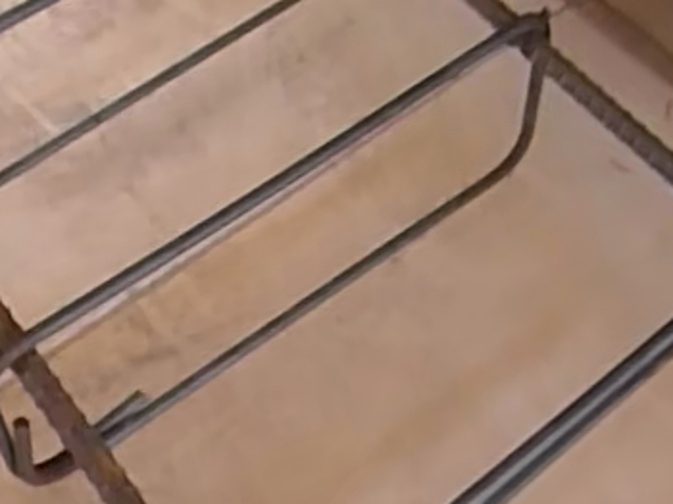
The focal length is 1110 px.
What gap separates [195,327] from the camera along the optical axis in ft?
1.847

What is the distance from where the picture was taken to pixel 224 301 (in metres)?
0.575

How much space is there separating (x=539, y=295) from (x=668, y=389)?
0.080m

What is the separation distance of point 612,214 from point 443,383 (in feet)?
0.473

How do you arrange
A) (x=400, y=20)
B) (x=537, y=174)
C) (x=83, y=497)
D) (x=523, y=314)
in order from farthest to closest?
(x=400, y=20), (x=537, y=174), (x=523, y=314), (x=83, y=497)

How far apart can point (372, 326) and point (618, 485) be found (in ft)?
0.464

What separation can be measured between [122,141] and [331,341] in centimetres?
16.5

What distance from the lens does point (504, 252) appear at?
596 millimetres

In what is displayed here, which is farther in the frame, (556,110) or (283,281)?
(556,110)

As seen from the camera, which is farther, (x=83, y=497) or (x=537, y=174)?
(x=537, y=174)

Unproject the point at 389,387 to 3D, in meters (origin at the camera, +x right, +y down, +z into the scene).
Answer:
(0.026, 0.067, 0.551)

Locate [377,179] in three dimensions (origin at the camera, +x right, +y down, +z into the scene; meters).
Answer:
(0.023, -0.041, 0.628)

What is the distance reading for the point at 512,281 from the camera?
23.04 inches

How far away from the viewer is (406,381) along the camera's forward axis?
1.812ft

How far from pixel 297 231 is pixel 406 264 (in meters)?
0.064

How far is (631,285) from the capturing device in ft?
1.904

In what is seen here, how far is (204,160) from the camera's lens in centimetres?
62.7

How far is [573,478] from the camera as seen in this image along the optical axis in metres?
0.540

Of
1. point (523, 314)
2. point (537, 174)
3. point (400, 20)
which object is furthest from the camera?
point (400, 20)

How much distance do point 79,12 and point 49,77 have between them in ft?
0.173

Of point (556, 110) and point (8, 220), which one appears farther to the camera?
point (556, 110)

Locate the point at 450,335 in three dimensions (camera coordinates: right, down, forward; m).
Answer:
(0.058, 0.042, 0.567)

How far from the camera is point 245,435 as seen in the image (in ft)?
1.752
